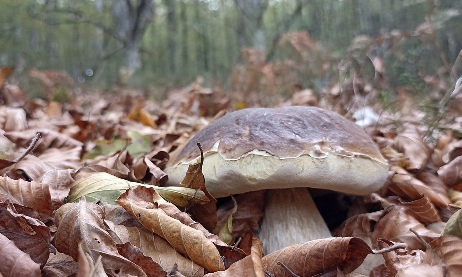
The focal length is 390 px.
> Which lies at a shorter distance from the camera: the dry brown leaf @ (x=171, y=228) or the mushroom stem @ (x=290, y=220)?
dry brown leaf
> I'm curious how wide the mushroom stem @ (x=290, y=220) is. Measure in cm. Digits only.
4.2
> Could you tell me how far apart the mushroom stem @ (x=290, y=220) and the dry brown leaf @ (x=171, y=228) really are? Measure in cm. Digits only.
8.6
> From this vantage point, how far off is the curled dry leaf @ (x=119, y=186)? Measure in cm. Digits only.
22.3
